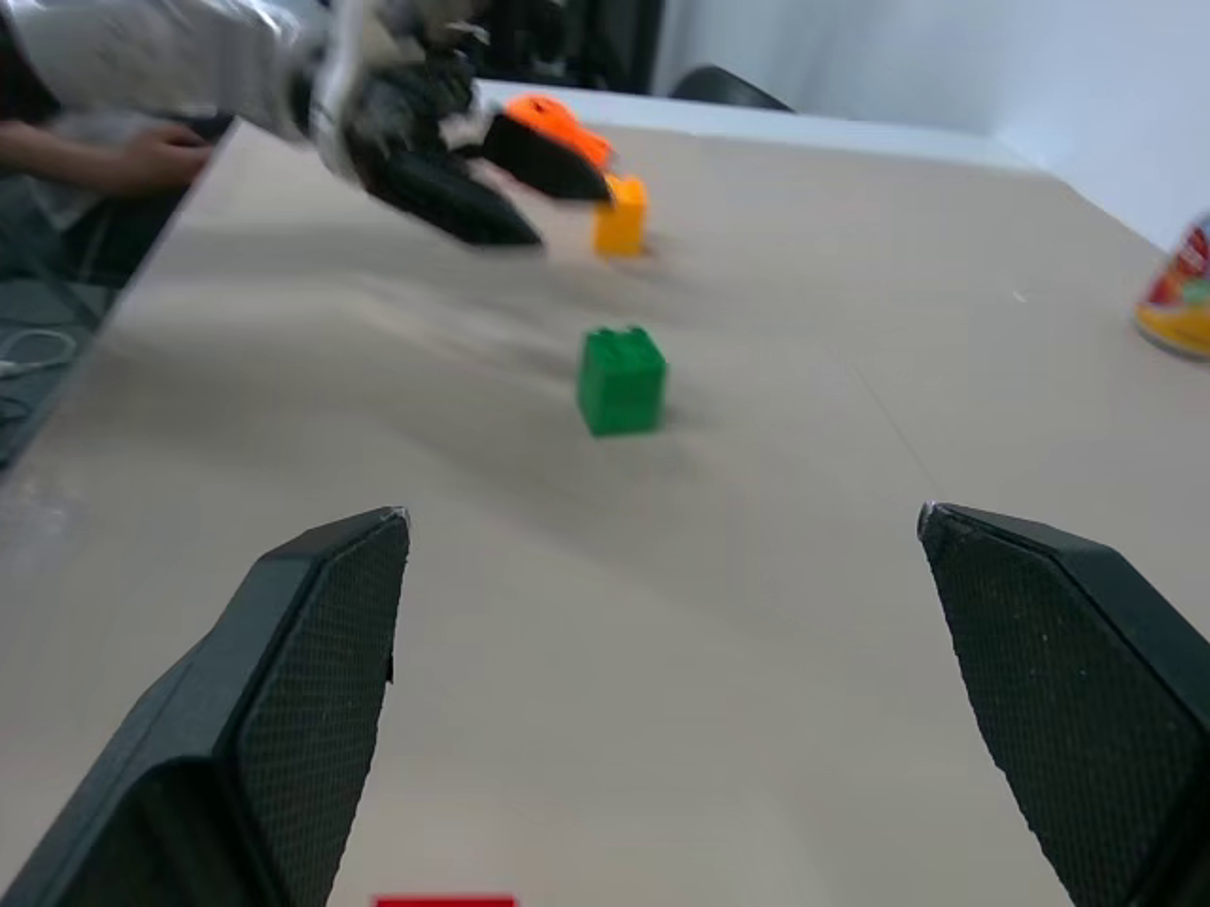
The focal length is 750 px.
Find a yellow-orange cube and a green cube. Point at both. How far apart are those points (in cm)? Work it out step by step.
Yellow-orange cube: pixel (624, 222), depth: about 46.1 cm
Green cube: pixel (624, 369), depth: about 31.7 cm
Gap across the image: about 10.8 cm
Depth gap = 46.1 - 31.7 = 14.4 cm
Straight-line distance = sqrt(gap across the image^2 + depth gap^2) = sqrt(10.8^2 + 14.4^2) = 18.0 cm
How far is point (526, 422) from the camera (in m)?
0.339
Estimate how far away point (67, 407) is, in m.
0.305
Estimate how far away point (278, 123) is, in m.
0.341
